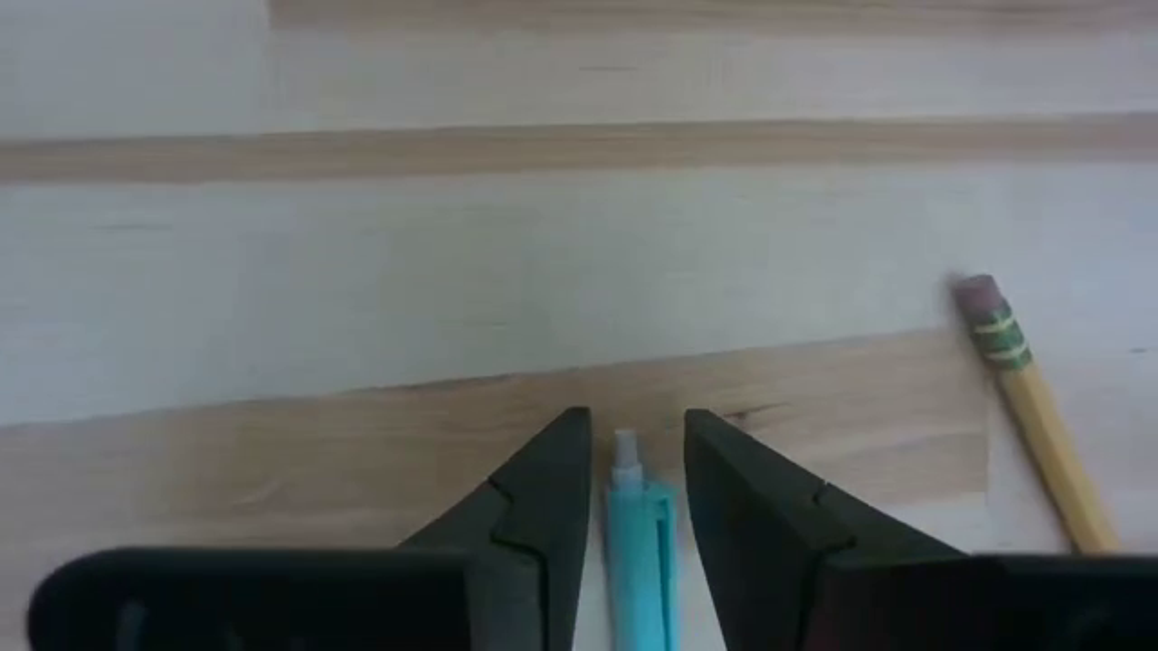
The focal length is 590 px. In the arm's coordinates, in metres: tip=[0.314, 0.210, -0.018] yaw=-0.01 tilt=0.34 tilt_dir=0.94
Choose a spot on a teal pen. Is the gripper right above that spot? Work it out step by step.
Teal pen: pixel (632, 532)
Where the gripper would land: (636, 427)
Offset right in the picture ≈ -0.003 m
Offset up in the picture ≈ -0.017 m
Picture right, in the arm's axes = (cos(yaw), sin(yaw)) = (cos(-0.01), sin(-0.01)) = (1.000, -0.010)
Picture up, in the arm's axes = (-sin(yaw), cos(yaw)) = (0.010, 1.000)
Move = offset right * picture right + offset up * picture up = -0.003 * (1.000, -0.010) + (-0.017) * (0.010, 1.000) = (-0.003, -0.017) m
Target = tip + move = (0.314, 0.210) + (-0.003, -0.017) = (0.311, 0.193) m
Length of the move = sqrt((-0.003)^2 + (-0.017)^2) = 0.017 m
Lined up (within 0.02 m)? 0.017 < 0.02, so yes
